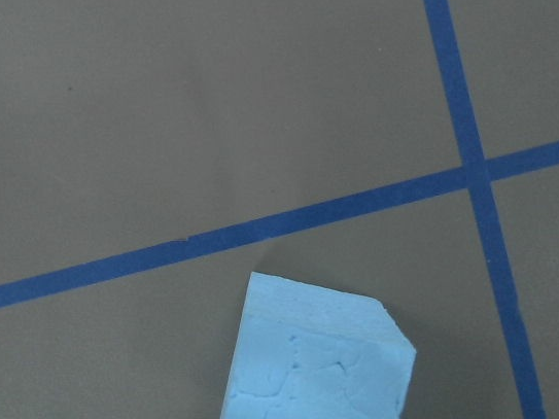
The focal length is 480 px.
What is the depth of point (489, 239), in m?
0.212
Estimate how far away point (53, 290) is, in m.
0.216
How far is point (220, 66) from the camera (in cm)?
21.0
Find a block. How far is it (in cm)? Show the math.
Pixel: (322, 352)
Edge pixels: (236, 344), (409, 381)
Apparent span = √((409 - 236)² + (381 - 344)²) = 177 px
Real span ≈ 5.8 cm
Depth = focal length × real span / apparent span = 480 × 5.8 / 177 = 15.7 cm
